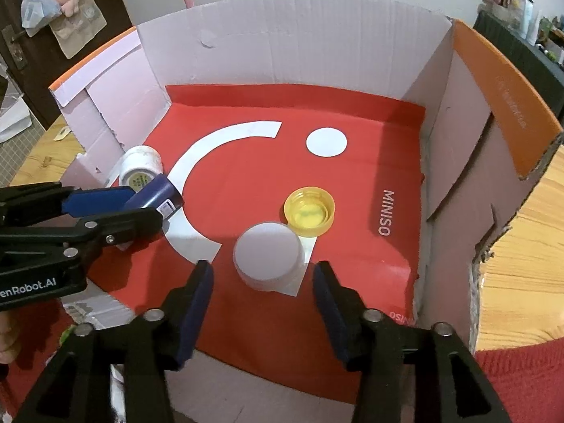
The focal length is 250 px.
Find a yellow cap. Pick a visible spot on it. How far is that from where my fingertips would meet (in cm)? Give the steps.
Where the fingertips would meet: at (265, 281), depth ~ 12.9 cm
Yellow cap: at (309, 210), depth ~ 15.5 cm
Forward = object depth - fingertip depth = 15.5 - 12.9 = 2.6 cm
Right of the fingertips ~ 2.8 cm
Down from the fingertips ~ -3.8 cm
Distance = sqrt(forward**2 + right**2 + down**2) = sqrt(2.6**2 + 2.8**2 + (-3.8)**2) = 5.4 cm
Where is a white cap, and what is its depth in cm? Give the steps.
Position in the image: (268, 255)
Edges: (233, 251), (306, 263)
Apparent span = sqrt((306 - 233)**2 + (263 - 251)**2) = 74 px
True span ~ 4.2 cm
Depth = focal length * true span / apparent span = 250 * 4.2 / 74 = 14.2 cm
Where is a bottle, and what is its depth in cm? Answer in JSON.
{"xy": [158, 194], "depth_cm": 15.7}
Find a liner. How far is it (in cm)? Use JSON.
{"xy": [364, 156], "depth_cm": 16.9}
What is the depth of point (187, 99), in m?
0.235
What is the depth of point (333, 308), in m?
0.083
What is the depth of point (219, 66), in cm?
18.8
